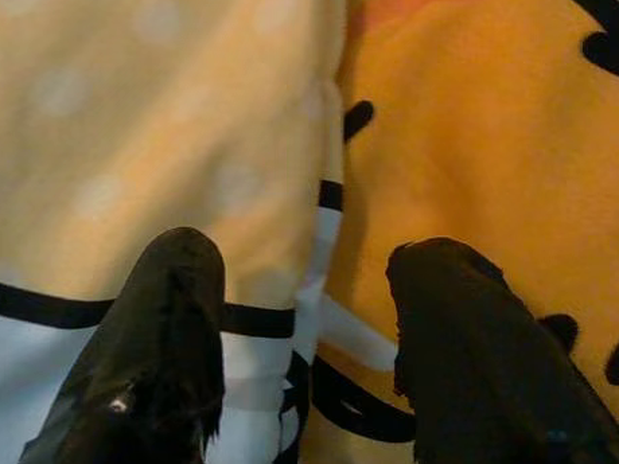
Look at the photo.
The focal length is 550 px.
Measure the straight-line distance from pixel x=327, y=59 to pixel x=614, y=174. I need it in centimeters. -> 7.2cm
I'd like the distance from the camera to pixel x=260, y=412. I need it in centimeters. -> 13.2cm
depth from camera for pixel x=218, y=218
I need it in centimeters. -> 13.0cm
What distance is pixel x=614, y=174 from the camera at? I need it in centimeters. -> 12.8cm
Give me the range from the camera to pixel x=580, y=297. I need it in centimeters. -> 12.6cm
